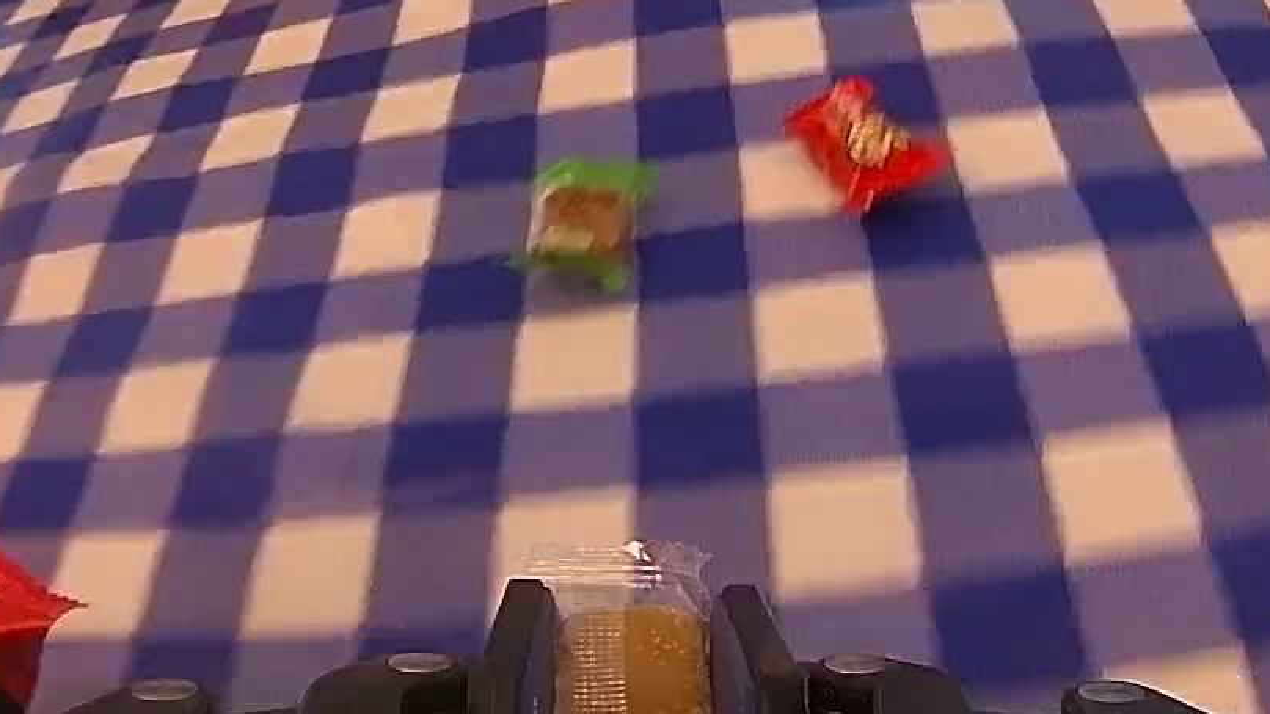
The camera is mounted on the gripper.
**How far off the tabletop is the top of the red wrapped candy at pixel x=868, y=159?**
1.5 centimetres.

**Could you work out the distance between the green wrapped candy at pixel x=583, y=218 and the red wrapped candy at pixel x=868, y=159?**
7.2 centimetres.

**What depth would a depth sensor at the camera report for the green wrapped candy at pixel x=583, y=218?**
28.9 centimetres.

